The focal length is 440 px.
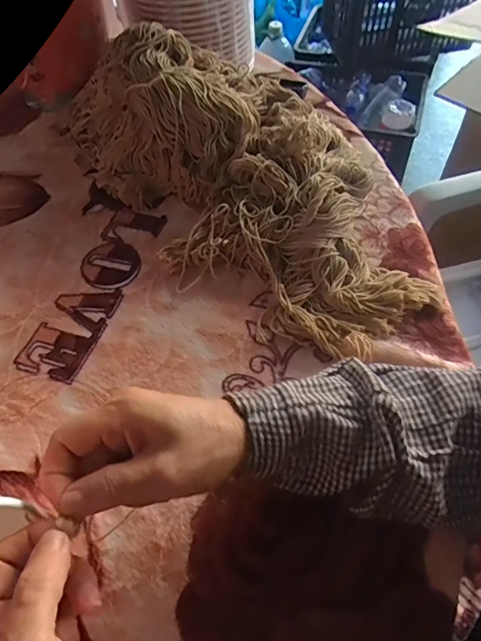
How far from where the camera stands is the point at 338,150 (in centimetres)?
47.0

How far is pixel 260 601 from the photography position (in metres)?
0.278

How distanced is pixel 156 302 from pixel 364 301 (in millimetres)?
187

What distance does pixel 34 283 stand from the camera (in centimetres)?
43.3

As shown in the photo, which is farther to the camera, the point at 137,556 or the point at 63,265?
the point at 63,265

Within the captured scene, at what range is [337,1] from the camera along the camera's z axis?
133.7 centimetres

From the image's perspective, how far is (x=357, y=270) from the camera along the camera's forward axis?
0.396 metres

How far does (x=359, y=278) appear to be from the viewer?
0.388 metres

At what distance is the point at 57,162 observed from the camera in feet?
1.730

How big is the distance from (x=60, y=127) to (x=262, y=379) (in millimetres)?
430

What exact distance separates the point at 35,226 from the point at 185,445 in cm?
35.2

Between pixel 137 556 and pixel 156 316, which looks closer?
pixel 137 556

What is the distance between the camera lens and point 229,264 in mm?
419

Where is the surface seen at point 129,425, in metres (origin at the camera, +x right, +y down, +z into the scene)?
(-0.060, 0.056, 0.237)

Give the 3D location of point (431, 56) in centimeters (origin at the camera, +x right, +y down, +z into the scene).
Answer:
(58.6, -80.9, 135.0)

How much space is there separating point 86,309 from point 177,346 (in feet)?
0.321

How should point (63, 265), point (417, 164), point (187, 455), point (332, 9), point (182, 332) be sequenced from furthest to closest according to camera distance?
point (417, 164)
point (332, 9)
point (63, 265)
point (182, 332)
point (187, 455)

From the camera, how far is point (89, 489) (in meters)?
0.227

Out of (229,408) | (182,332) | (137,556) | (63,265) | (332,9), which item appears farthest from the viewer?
(332,9)

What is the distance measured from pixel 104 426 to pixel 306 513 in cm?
15.1

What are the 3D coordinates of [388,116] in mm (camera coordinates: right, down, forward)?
(418, -576, 1246)

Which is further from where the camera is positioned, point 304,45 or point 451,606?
point 304,45

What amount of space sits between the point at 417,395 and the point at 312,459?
8.0 centimetres
